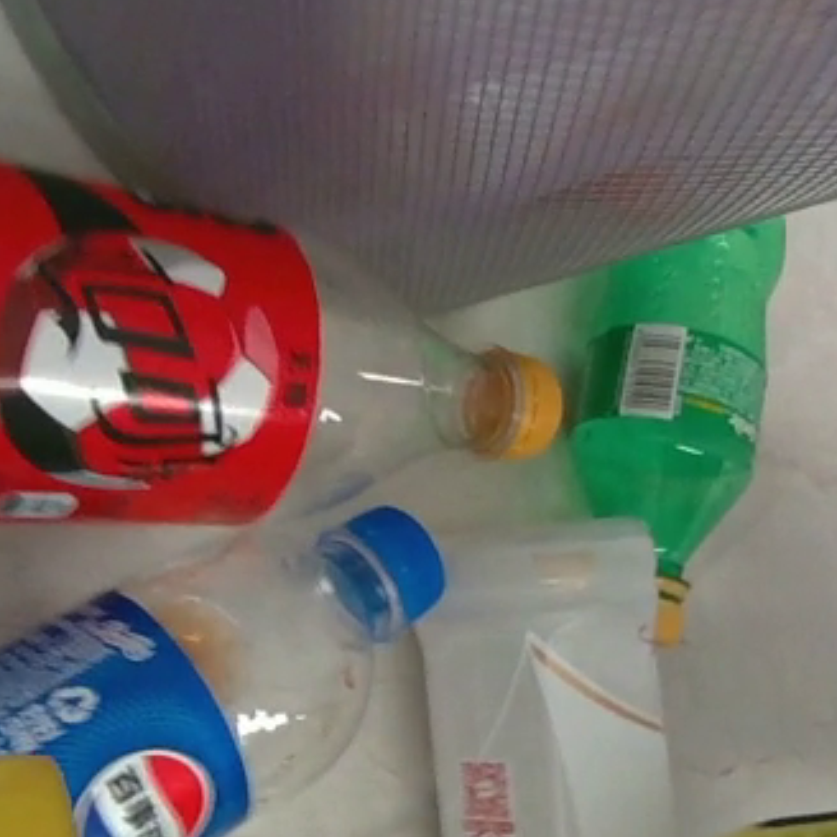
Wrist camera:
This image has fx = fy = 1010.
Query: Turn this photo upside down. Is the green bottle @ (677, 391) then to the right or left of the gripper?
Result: left
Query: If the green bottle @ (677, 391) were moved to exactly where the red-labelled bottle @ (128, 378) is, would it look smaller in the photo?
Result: no
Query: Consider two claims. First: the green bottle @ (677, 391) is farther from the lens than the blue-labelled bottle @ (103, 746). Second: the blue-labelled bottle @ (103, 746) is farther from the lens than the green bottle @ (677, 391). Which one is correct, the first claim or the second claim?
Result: the first claim
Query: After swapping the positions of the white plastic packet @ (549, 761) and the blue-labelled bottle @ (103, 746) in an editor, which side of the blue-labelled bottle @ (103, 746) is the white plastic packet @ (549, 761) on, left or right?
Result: left
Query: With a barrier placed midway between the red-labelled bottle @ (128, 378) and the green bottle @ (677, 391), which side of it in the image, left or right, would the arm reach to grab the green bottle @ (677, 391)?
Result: right
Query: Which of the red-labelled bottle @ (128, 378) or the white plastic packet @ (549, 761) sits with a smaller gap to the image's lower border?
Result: the white plastic packet
